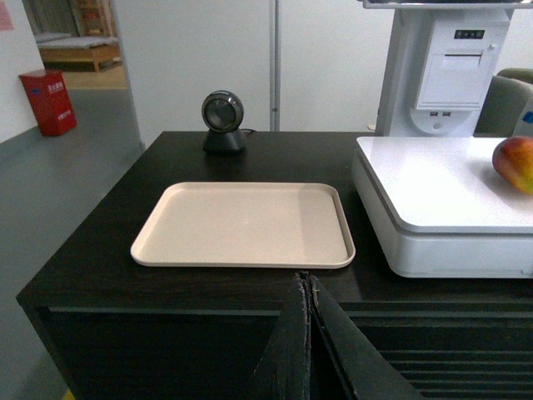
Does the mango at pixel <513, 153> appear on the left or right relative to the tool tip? right
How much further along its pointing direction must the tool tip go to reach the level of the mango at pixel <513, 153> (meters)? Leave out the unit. 0.321
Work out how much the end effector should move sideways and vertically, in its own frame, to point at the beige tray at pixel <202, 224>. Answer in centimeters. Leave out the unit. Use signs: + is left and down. 12.0, 21.8
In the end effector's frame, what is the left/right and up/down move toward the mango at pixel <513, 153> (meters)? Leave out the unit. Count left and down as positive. -0.295, 0.086
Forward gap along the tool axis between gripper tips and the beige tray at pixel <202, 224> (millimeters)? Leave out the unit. 361
